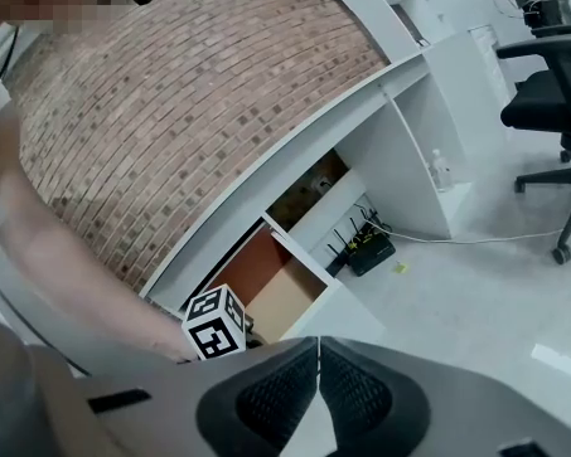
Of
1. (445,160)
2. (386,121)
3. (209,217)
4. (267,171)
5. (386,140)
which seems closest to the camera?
(209,217)

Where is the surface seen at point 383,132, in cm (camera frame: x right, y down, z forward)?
(34.6, -35.8, 59.9)

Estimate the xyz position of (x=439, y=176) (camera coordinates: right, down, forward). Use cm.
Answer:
(74.9, -27.3, 74.7)

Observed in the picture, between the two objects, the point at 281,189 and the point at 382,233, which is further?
the point at 382,233

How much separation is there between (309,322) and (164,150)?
989mm

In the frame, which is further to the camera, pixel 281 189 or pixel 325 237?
pixel 325 237

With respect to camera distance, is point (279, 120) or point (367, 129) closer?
point (367, 129)

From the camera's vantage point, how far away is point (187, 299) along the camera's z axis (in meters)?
0.420

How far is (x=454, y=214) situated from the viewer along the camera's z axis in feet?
2.135

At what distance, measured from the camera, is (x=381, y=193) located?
890 mm

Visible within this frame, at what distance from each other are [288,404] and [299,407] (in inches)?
0.55

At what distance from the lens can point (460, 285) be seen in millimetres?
517

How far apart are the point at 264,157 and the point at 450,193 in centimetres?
94.4

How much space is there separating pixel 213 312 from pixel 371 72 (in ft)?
5.341

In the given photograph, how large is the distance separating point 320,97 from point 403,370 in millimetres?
1266

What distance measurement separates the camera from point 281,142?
0.364 m

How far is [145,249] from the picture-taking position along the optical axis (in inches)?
33.58

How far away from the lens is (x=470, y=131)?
88.6 centimetres

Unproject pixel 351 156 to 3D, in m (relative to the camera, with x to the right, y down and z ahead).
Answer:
(0.314, -0.360, 0.874)

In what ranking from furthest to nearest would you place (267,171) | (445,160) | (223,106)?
(223,106) → (445,160) → (267,171)

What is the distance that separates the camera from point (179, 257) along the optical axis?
0.391m

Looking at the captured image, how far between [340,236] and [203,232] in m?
0.823

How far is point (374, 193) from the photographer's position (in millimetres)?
937
